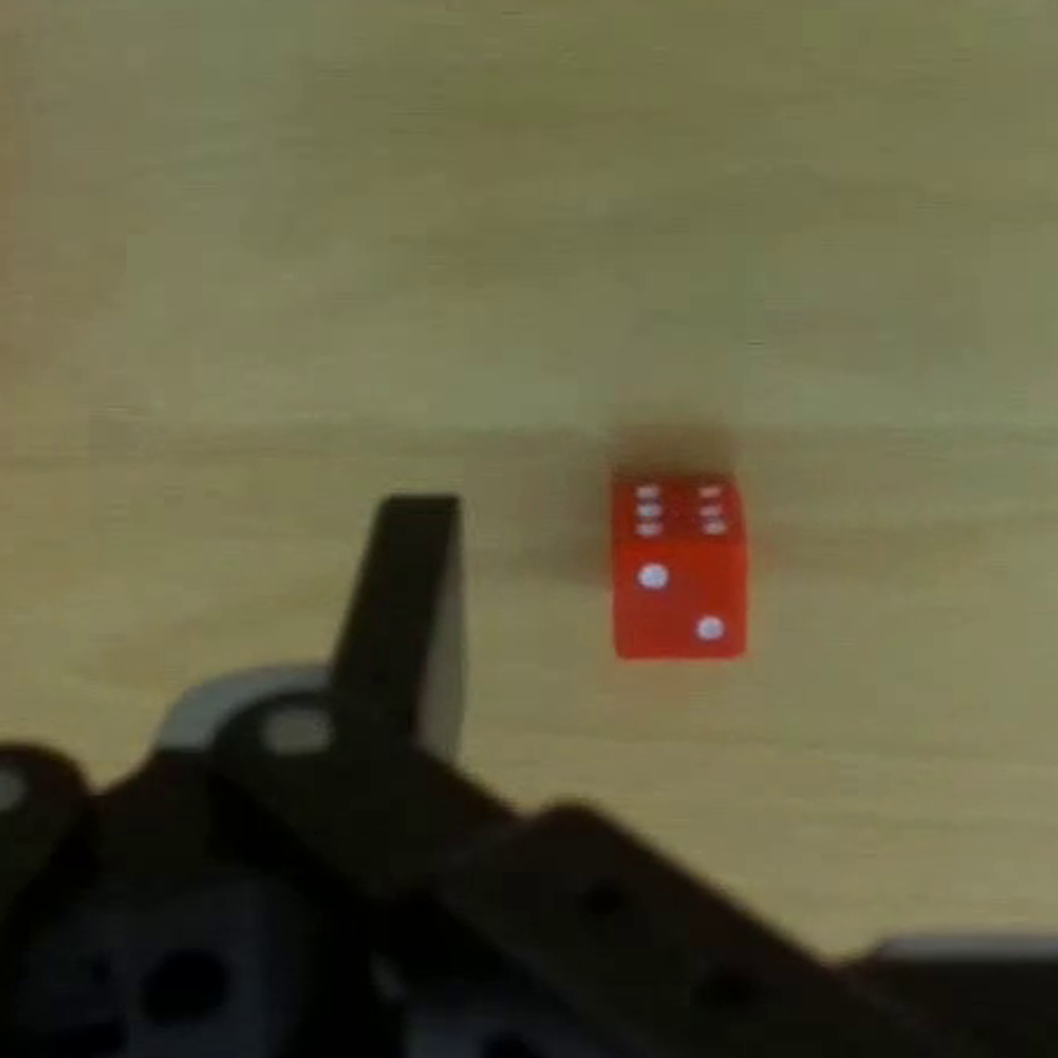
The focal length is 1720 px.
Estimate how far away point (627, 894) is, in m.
0.090
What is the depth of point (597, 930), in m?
0.088
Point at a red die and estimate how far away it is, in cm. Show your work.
Pixel: (676, 514)
Edges: (679, 477), (679, 658)
Size in the image = 658 - 477 = 181 px
Actual size ≈ 2.1 cm
Depth = focal length × actual size / size in the image = 1720 × 2.1 / 181 = 20.0 cm
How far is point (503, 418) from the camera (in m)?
0.198
